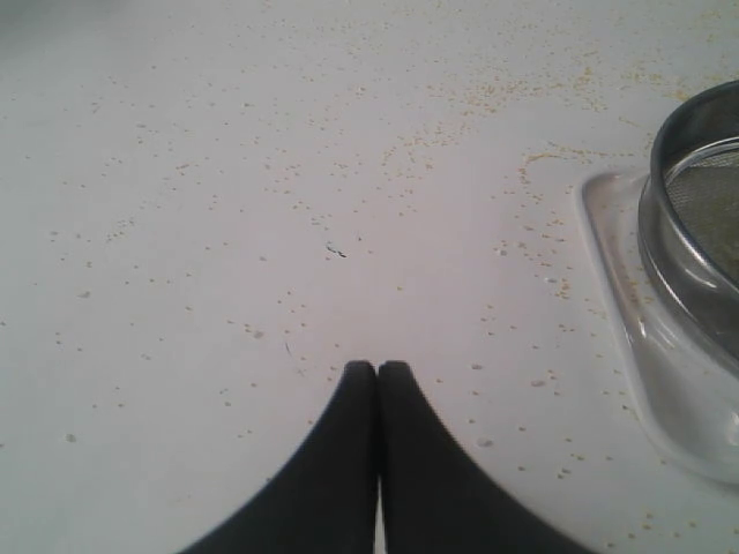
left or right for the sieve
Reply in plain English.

From the hand's current position, the sieve is to the right.

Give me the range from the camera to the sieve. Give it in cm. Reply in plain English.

Relative to the camera, the sieve sits at a depth of 32.9 cm.

